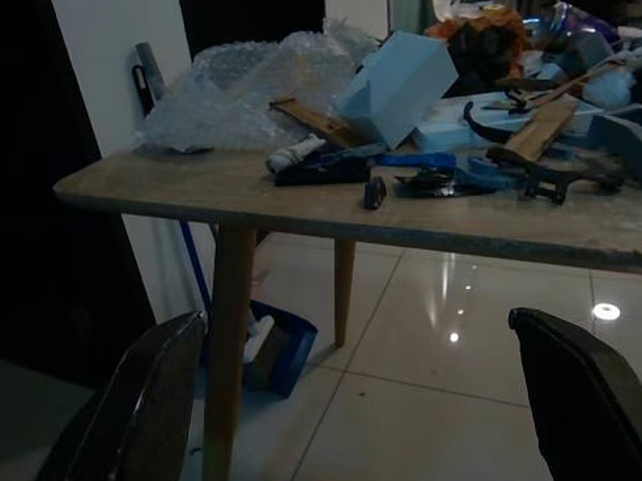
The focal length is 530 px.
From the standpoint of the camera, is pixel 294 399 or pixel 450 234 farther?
pixel 294 399

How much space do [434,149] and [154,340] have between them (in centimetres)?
49.5

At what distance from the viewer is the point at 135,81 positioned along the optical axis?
1.075m

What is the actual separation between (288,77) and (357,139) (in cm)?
13.4

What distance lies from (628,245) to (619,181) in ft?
0.299

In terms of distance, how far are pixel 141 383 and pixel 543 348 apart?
0.068 m

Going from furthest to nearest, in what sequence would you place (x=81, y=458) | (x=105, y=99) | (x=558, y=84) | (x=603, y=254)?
(x=105, y=99) → (x=558, y=84) → (x=603, y=254) → (x=81, y=458)

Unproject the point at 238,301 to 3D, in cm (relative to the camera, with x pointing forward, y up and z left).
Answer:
(67.6, -7.7, 10.5)

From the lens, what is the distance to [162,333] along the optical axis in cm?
9.4

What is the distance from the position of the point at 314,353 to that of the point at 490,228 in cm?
101.8

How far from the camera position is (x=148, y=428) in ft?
0.250

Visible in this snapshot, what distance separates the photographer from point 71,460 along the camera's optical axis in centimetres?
6.5

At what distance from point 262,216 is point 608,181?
0.953 feet

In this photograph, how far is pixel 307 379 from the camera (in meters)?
1.289

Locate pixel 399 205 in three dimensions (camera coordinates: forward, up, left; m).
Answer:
(0.453, 0.029, -0.066)

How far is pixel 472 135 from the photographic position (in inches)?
21.56

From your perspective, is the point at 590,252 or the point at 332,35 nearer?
the point at 590,252

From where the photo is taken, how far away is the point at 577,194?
0.435m

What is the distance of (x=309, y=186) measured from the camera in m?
0.514

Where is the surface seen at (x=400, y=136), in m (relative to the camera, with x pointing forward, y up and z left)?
(0.564, 0.110, -0.084)

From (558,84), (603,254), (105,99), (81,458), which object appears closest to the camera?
(81,458)

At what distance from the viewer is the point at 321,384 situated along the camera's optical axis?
49.95 inches

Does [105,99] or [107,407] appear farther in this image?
[105,99]
